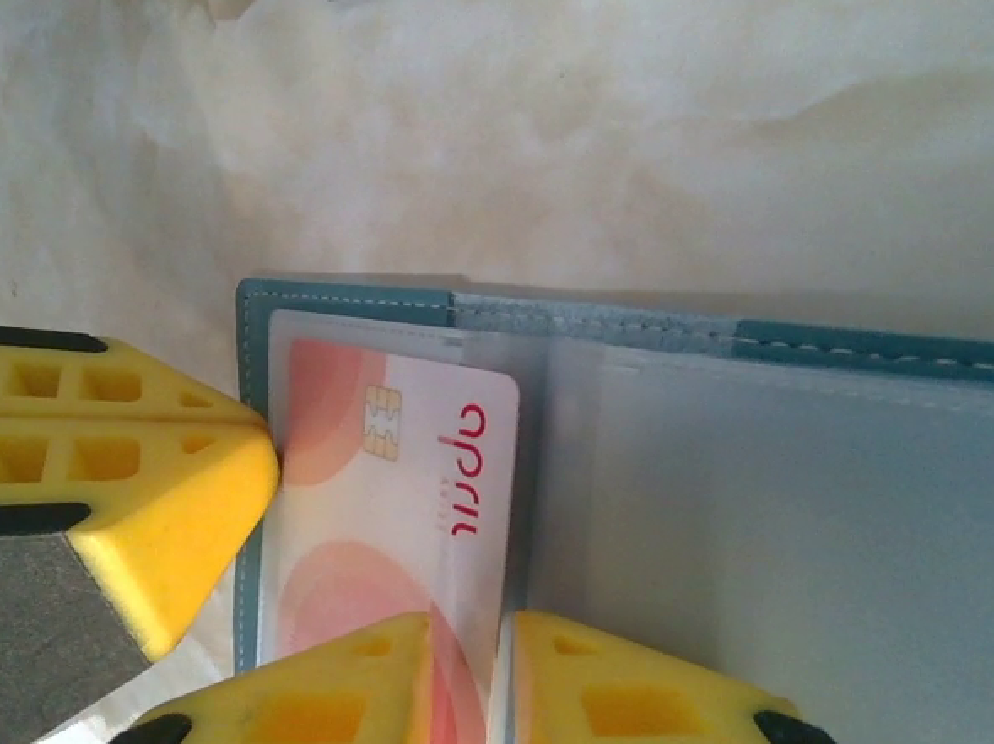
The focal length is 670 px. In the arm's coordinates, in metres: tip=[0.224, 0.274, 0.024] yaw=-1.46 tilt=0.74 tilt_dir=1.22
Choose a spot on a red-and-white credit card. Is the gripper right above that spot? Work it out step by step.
Red-and-white credit card: at (387, 488)
Going straight down, the gripper lands at: (487, 636)
Error right in the image ~ -0.020 m
Error up in the image ~ 0.018 m
Image right, in the arm's axes = (cos(yaw), sin(yaw)) = (cos(-1.46), sin(-1.46)) = (0.111, -0.994)
Image up, in the arm's axes = (-sin(yaw), cos(yaw)) = (0.994, 0.111)
Move = error right * image right + error up * image up = -0.020 * (0.111, -0.994) + 0.018 * (0.994, 0.111) = (0.016, 0.022) m
New position = tip + move = (0.224, 0.274) + (0.016, 0.022) = (0.240, 0.296) m
Distance to move = sqrt(0.016**2 + 0.022**2) = 0.027 m
Lined up (within 0.02 m)? 0.027 >= 0.02, so no
